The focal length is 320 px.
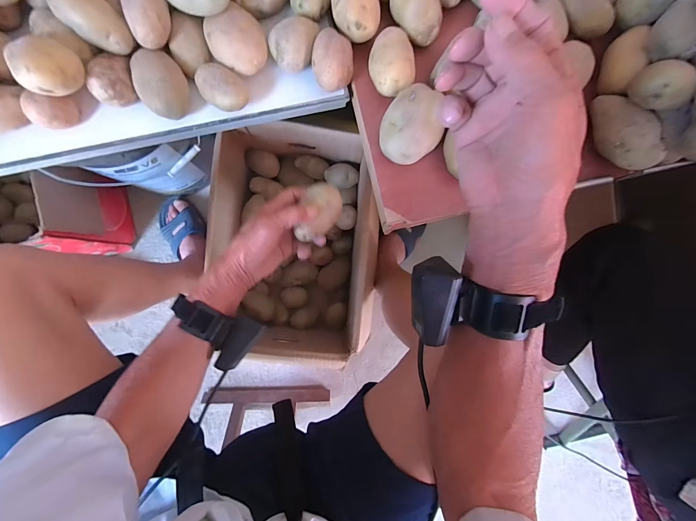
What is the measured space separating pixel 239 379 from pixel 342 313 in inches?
12.07

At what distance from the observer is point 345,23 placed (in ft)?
1.26

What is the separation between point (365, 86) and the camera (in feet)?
1.34

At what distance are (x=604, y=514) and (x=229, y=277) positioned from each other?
1.08m

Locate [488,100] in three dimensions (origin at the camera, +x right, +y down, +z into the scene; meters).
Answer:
(0.106, -0.121, 0.244)

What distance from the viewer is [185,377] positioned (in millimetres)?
370

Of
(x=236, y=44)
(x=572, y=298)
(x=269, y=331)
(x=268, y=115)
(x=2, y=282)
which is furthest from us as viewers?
(x=269, y=331)

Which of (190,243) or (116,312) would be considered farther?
(190,243)

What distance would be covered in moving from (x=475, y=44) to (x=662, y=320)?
1.803 ft

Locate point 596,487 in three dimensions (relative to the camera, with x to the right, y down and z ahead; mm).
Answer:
(633, 578, 825)

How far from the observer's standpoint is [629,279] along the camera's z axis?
53.8 cm

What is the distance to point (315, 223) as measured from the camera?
1.385 ft

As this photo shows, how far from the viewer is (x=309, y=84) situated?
0.43 metres

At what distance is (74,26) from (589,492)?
1.33 m

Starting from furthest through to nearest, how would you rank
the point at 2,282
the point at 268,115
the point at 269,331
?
the point at 269,331 > the point at 268,115 > the point at 2,282

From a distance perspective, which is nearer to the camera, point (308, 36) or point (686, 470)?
point (308, 36)

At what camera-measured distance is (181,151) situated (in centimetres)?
63.5

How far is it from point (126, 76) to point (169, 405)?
0.39m

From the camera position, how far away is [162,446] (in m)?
0.35

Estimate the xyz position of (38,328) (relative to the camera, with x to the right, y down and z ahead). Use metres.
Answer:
(-0.330, 0.072, 0.346)

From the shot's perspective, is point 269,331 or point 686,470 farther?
point 269,331

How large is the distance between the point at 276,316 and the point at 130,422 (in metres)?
0.44

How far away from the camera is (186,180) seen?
2.419ft
